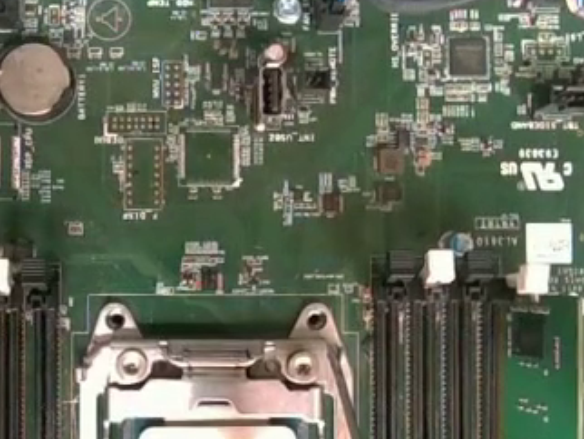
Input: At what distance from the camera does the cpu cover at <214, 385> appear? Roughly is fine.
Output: about 19 centimeters
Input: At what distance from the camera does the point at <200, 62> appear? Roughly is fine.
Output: about 20 centimeters
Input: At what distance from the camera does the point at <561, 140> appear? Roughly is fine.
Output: about 22 centimeters
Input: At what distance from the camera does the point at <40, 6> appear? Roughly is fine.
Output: about 20 centimeters
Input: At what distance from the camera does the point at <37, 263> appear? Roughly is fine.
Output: about 18 centimeters
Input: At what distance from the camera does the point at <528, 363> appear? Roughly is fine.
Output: about 19 centimeters
